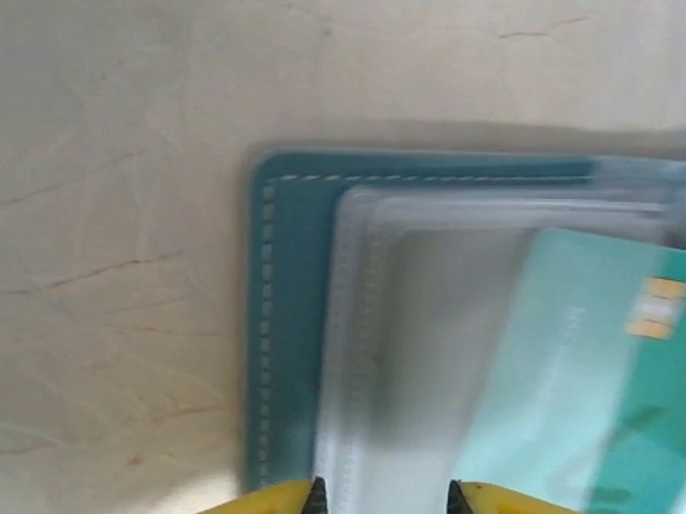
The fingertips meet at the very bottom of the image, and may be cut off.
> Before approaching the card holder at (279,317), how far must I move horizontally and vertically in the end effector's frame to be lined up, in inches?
Go 0.7 in to the left and 1.1 in up.
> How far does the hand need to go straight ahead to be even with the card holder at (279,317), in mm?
Approx. 11 mm.
